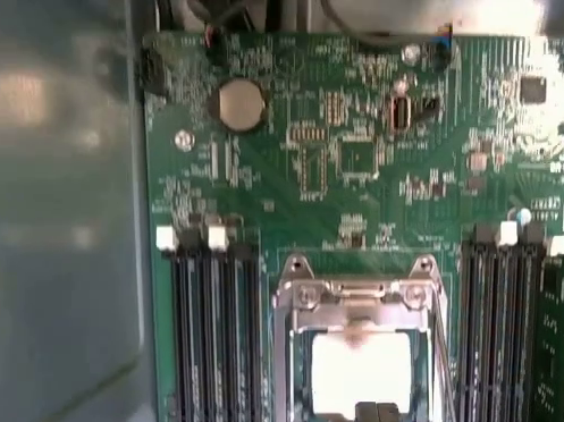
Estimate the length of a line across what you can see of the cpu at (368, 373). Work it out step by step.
Actual size: about 4.3 cm
Edges: (311, 375), (411, 373)
Size in pixels = sqrt((411 - 311)^2 + (375 - 373)^2) = 100 px
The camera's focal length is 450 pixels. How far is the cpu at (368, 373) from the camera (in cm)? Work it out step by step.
Depth = focal length * actual size / size in pixels = 450 * 4.3 / 100 = 19.4 cm
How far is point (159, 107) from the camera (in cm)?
18.5
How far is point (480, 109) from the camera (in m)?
0.187
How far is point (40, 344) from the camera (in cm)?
12.4
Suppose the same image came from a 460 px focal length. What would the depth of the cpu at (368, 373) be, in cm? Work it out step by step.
Depth = focal length * actual size / size in pixels = 460 * 4.3 / 100 = 19.8 cm
